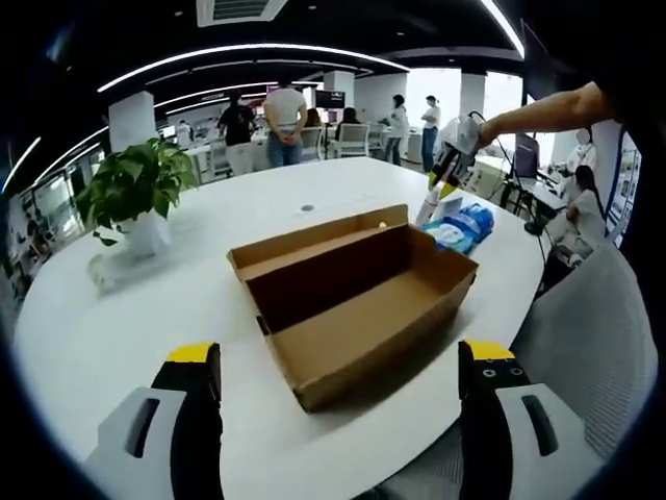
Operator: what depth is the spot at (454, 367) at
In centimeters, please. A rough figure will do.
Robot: 24
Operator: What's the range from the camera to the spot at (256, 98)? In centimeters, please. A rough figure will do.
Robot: 521
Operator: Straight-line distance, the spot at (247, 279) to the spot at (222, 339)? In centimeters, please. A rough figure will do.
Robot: 11
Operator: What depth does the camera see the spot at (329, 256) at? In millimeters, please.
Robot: 308
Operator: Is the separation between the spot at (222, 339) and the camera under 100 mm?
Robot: No
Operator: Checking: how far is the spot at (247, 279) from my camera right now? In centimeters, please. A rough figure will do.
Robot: 25
